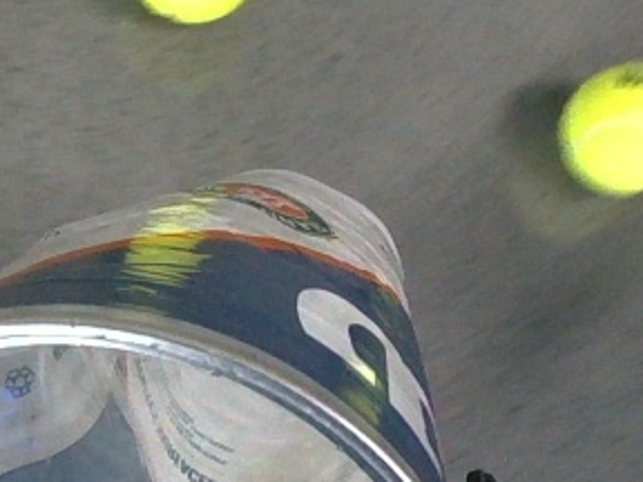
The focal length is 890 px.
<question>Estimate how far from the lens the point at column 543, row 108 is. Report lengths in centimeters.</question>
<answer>roughly 51 cm</answer>
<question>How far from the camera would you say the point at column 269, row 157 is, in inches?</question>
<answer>roughly 18 in</answer>
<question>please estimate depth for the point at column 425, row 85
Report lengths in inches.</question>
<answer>roughly 19 in</answer>
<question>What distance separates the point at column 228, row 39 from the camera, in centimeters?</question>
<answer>roughly 47 cm</answer>
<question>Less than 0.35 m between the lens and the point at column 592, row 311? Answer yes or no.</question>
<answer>no</answer>
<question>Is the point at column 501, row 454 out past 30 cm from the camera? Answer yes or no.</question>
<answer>yes</answer>
